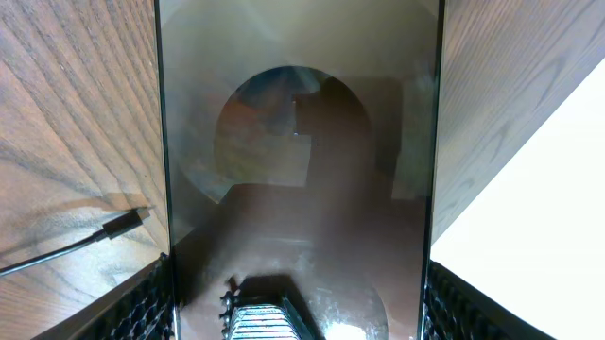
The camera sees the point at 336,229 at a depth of 9.3 centimeters.
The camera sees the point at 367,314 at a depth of 9.8 centimeters.
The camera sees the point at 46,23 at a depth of 11.6 centimeters.
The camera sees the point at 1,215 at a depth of 17.4 centimeters.
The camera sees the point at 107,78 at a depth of 14.1 centimeters.
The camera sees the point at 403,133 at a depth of 8.6 centimeters.
